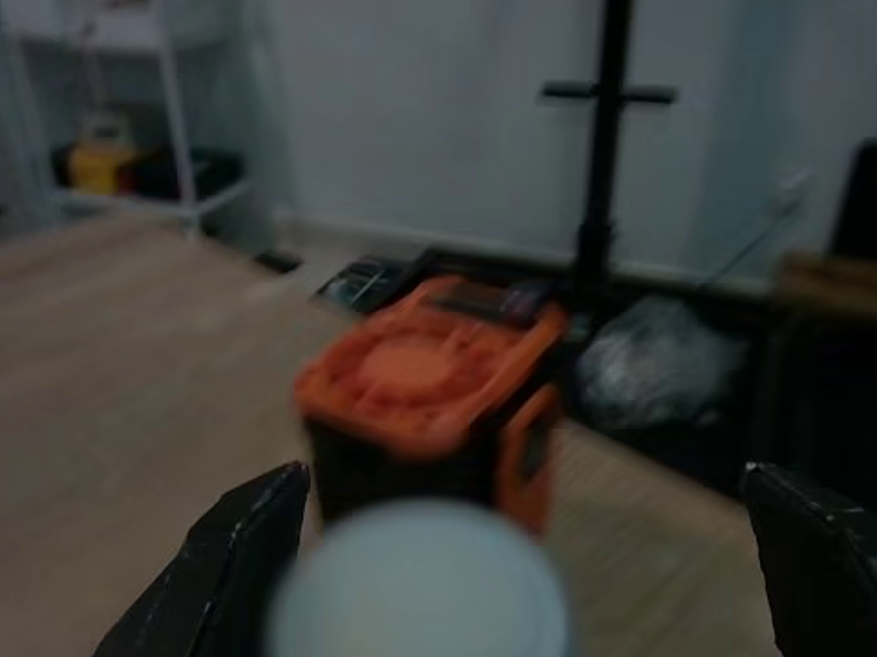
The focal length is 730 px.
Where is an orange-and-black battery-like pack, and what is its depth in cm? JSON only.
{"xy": [430, 400], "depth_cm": 20.2}
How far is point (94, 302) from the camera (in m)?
0.43
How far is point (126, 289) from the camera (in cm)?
44.4
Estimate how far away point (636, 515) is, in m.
0.27
